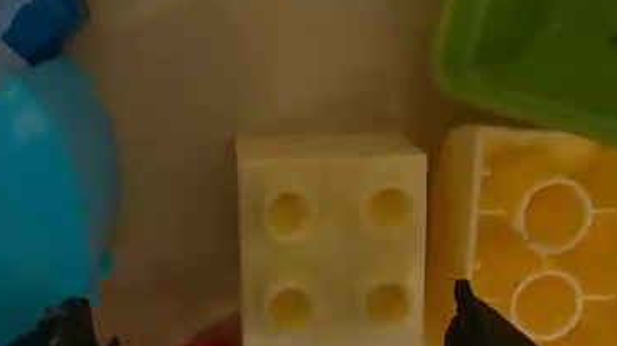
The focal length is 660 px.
To get closer to the orange-yellow block @ column 550, row 252, which way should the gripper slide sideways in the camera's view, left or right?
right

Is it true or false that the pale yellow four-stud block @ column 331, row 252 lies on the side of the orange-yellow block @ column 550, row 252 opposite the right?
true

